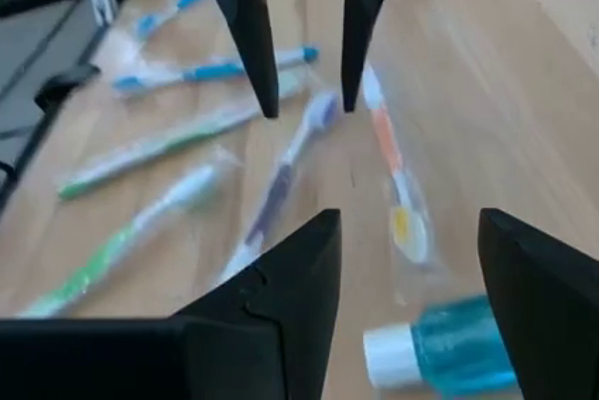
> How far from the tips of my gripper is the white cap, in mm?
92 millimetres
